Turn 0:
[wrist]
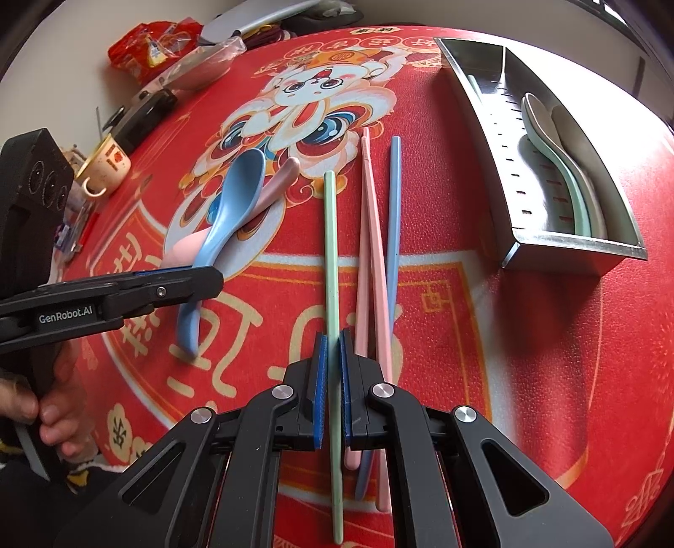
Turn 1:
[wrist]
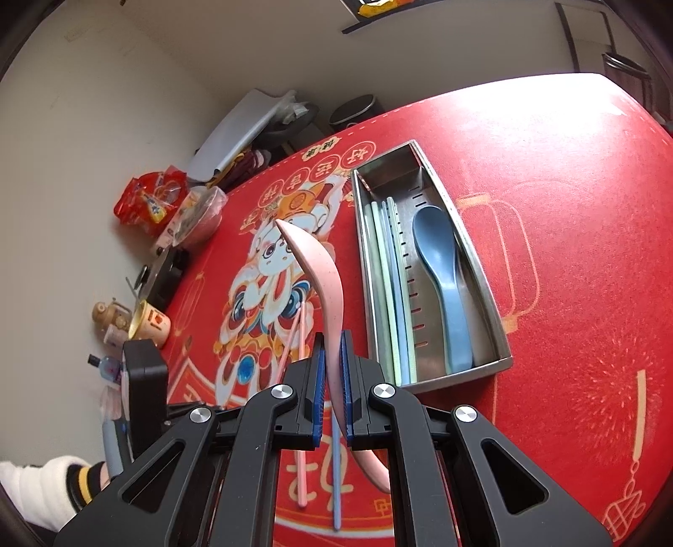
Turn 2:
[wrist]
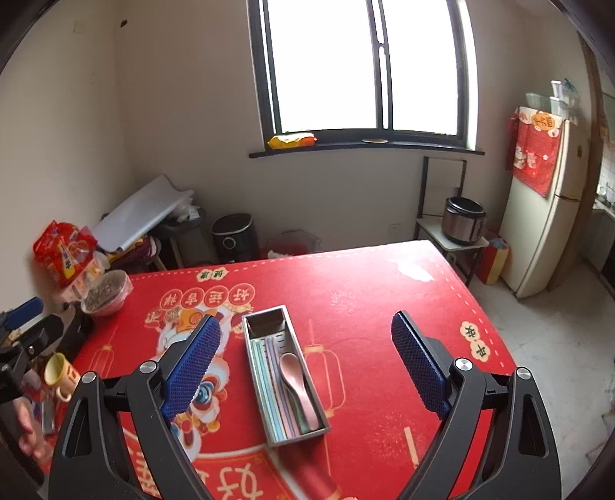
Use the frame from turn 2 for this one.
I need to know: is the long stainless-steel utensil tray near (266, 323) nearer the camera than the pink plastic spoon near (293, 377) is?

No

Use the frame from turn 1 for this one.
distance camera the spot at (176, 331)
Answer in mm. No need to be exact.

About 488 mm from the camera.

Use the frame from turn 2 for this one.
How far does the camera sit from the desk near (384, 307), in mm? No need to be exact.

Around 514 mm.

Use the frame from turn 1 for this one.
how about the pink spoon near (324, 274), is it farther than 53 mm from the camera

Yes

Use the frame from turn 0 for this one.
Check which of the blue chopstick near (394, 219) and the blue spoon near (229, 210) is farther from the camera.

The blue spoon is farther.

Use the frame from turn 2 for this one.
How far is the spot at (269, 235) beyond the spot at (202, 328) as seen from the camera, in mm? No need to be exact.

Roughly 1348 mm.

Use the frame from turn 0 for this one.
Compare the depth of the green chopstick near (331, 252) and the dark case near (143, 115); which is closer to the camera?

Going with the green chopstick.

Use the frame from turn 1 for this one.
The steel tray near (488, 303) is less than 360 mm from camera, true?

Yes

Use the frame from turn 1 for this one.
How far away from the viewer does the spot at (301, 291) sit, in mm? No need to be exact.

318 mm or so.

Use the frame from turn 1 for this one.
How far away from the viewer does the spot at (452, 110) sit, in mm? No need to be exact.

The spot at (452, 110) sits about 336 mm away.

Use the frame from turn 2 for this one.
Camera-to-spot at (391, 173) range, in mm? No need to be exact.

Estimated at 1286 mm.

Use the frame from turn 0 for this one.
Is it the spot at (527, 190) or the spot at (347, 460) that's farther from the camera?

The spot at (527, 190) is deeper.

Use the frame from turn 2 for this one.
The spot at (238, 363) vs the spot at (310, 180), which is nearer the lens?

The spot at (238, 363) is nearer the lens.

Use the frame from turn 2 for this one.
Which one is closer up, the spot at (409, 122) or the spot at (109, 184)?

The spot at (109, 184).

